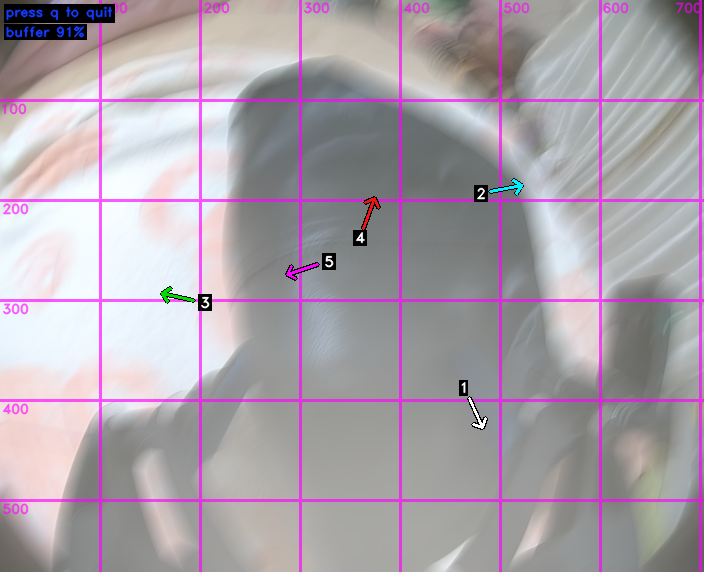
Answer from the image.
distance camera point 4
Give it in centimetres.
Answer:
10.4
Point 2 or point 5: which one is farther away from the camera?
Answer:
point 2
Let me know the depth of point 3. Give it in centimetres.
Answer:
14.0
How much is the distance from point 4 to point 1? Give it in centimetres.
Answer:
9.4
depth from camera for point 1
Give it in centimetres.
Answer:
7.4
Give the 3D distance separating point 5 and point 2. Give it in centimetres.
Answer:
17.7
